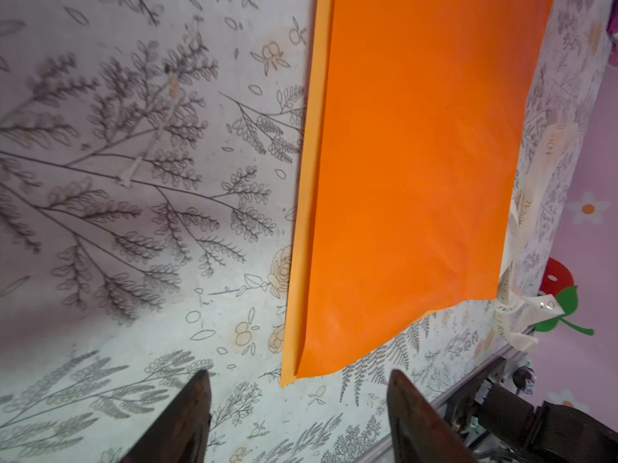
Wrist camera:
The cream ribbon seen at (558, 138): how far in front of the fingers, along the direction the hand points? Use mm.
291
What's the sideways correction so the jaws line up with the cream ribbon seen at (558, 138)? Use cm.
right 32.3
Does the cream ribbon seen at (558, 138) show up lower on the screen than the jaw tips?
no
